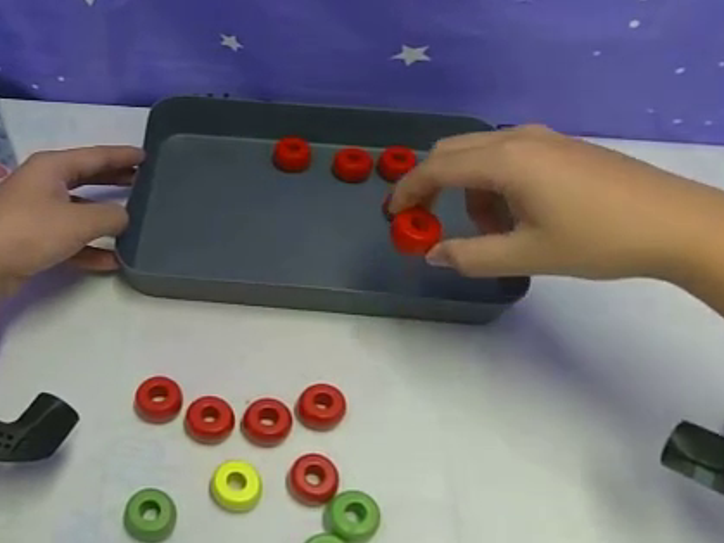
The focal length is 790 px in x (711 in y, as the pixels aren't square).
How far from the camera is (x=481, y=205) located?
45.7cm

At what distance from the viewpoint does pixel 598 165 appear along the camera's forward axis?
1.267 feet

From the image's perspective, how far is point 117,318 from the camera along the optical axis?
0.514 meters

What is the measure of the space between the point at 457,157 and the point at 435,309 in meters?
0.177

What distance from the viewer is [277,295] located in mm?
541

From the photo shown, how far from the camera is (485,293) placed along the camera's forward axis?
1.855ft

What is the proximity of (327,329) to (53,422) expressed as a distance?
0.195 meters

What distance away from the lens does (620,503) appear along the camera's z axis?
498mm

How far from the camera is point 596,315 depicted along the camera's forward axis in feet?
1.920

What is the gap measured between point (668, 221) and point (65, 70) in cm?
45.1

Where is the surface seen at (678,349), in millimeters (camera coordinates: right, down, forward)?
(202, 53, 576)

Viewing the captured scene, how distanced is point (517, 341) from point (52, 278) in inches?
12.45

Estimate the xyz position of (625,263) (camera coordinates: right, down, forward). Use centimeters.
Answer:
(11.5, -0.6, 38.2)

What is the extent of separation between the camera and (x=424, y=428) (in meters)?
0.503

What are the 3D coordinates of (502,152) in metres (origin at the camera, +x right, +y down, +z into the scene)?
(0.067, -0.064, 0.393)

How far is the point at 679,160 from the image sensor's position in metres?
0.689
